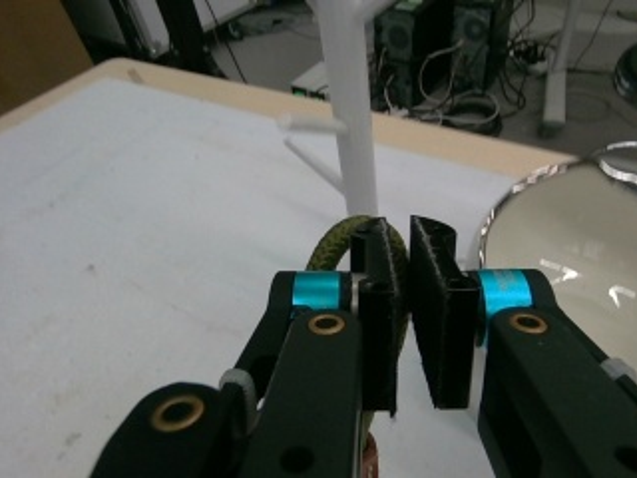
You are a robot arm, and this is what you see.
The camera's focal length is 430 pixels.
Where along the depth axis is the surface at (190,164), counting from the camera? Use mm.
Roughly 458 mm
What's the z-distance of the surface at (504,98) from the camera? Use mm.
Roughly 1582 mm
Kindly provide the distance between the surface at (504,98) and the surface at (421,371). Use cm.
Roughly 158.7 cm
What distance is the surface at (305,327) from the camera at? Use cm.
Roughly 6.9 cm
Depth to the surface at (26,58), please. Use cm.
Roughly 170.4 cm
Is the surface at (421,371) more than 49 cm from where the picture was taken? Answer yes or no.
No
